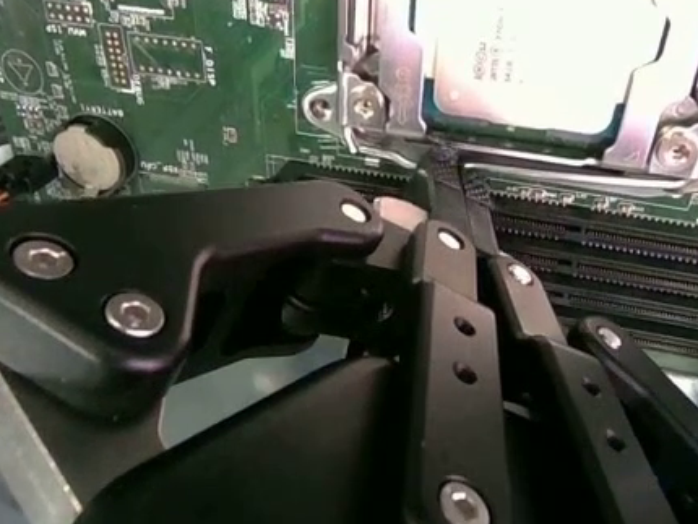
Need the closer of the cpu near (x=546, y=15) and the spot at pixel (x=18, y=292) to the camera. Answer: spot at pixel (x=18, y=292)
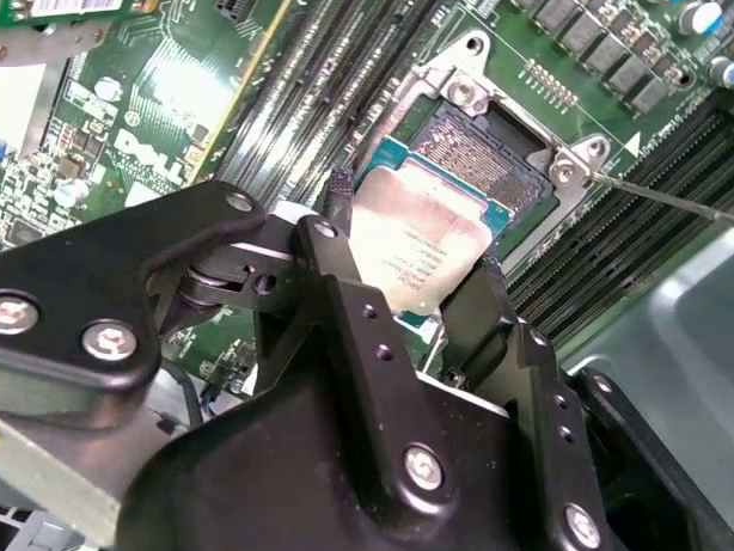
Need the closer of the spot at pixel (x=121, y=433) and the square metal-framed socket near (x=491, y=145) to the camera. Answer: spot at pixel (x=121, y=433)
